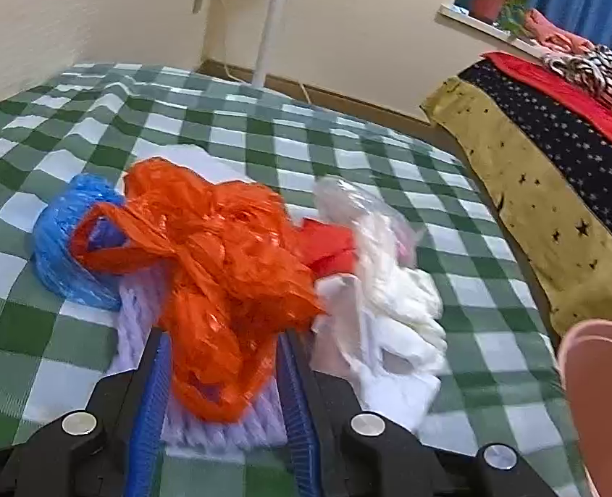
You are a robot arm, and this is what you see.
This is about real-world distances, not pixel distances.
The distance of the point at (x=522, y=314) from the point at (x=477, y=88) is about 820 millimeters.
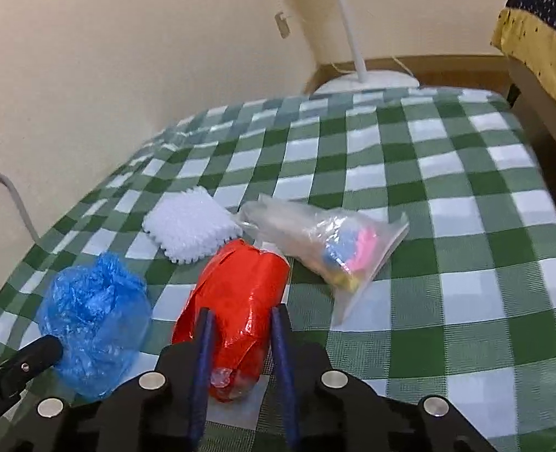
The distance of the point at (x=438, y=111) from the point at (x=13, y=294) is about 450 millimeters.
